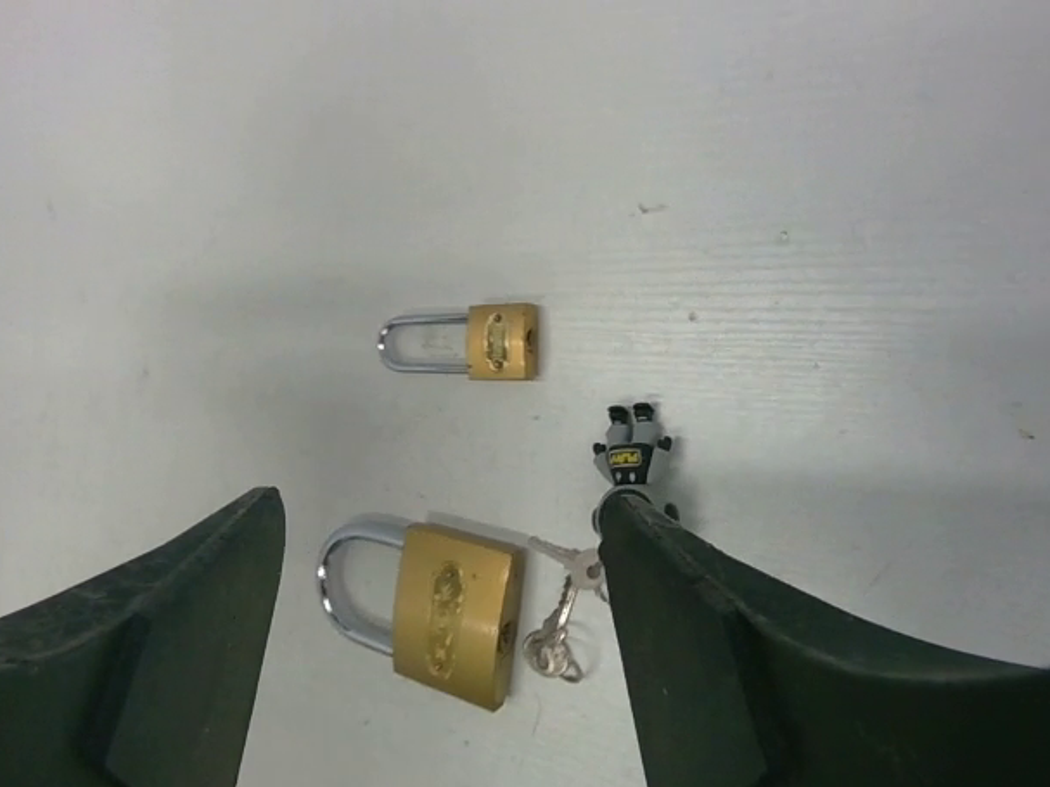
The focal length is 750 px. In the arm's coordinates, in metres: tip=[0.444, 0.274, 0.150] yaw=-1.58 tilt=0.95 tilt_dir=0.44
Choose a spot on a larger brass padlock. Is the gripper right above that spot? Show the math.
Larger brass padlock: pixel (438, 606)
Going straight down, the gripper lands at: (644, 449)
Error right in the image ≈ -0.083 m
Error up in the image ≈ -0.068 m
Image right, in the arm's axes = (cos(yaw), sin(yaw)) = (cos(-1.58), sin(-1.58)) = (-0.009, -1.000)
Image up, in the arm's axes = (-sin(yaw), cos(yaw)) = (1.000, -0.009)
Move = error right × image right + error up × image up = -0.083 × (-0.009, -1.000) + (-0.068) × (1.000, -0.009) = (-0.067, 0.084) m
Goal = tip + move = (0.444, 0.274) + (-0.067, 0.084) = (0.377, 0.358) m
Length of the move = √((-0.067)² + 0.084²) = 0.107 m
Lined up (within 0.02 m)? 0.107 ≥ 0.02, so no
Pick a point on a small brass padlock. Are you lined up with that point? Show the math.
Small brass padlock: pixel (473, 341)
Going straight down, the gripper lands at: (644, 449)
Error right in the image ≈ -0.069 m
Error up in the image ≈ 0.039 m
Image right, in the arm's axes = (cos(yaw), sin(yaw)) = (cos(-1.58), sin(-1.58)) = (-0.009, -1.000)
Image up, in the arm's axes = (-sin(yaw), cos(yaw)) = (1.000, -0.009)
Move = error right × image right + error up × image up = -0.069 × (-0.009, -1.000) + 0.039 × (1.000, -0.009) = (0.040, 0.069) m
Goal = tip + move = (0.444, 0.274) + (0.040, 0.069) = (0.484, 0.343) m
Length of the move = √(0.040² + 0.069²) = 0.080 m
Lined up (within 0.02 m)? 0.080 ≥ 0.02, so no
